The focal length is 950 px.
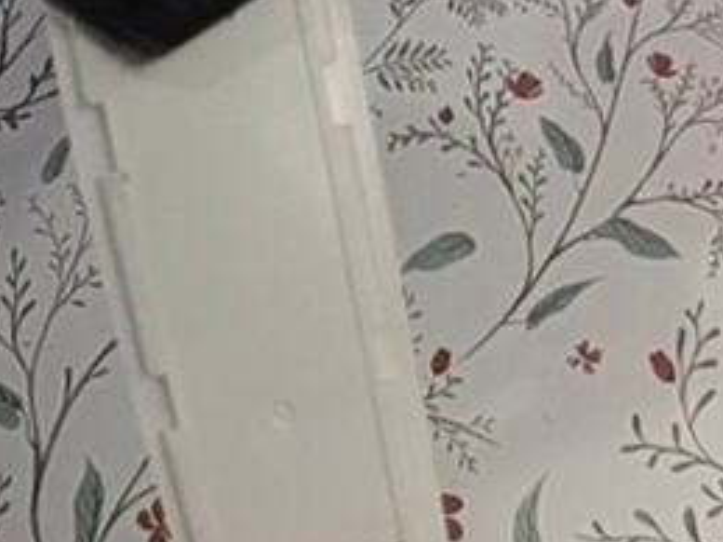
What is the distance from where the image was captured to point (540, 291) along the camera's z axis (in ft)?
0.96

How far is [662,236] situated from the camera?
1.001 feet

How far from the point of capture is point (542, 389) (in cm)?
27.9

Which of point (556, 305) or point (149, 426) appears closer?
point (149, 426)

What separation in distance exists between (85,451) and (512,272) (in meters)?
0.14

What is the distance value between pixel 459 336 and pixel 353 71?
0.660ft

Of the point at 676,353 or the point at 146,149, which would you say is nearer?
the point at 146,149

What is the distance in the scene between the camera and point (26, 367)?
0.27 m

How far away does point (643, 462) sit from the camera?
0.27 meters

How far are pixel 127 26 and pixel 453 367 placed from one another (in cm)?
21.1

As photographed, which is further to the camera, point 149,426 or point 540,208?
point 540,208

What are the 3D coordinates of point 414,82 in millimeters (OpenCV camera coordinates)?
(18, -64, 321)

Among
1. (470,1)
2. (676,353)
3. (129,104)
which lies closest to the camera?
(129,104)

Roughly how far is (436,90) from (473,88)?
0.01 meters

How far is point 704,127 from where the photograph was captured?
0.33m

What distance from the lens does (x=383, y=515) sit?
0.10 m

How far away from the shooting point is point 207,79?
86 mm

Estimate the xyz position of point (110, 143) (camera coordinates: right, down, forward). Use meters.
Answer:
(-0.023, -0.012, 0.086)

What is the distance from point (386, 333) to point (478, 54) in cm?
25.2

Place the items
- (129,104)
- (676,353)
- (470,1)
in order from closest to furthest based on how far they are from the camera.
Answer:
(129,104), (676,353), (470,1)

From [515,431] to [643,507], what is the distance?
0.147 ft

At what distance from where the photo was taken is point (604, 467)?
0.27m

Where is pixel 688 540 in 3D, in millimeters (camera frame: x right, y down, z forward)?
(96, 81, 264)
